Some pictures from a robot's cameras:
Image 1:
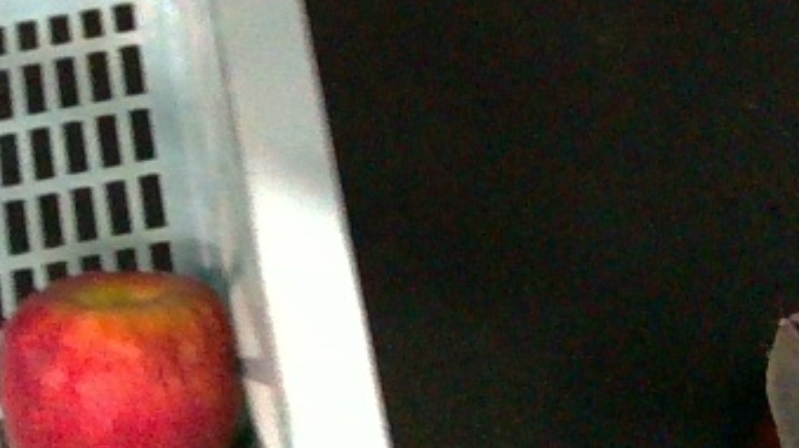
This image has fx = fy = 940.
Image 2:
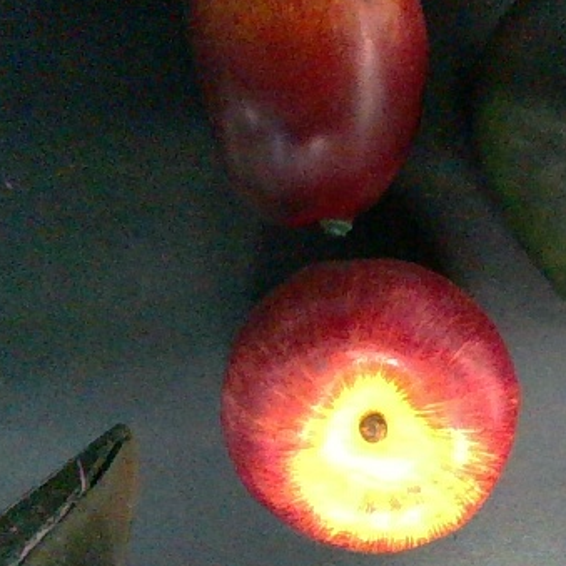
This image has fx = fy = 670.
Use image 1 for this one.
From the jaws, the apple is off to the left as seen in the photo.
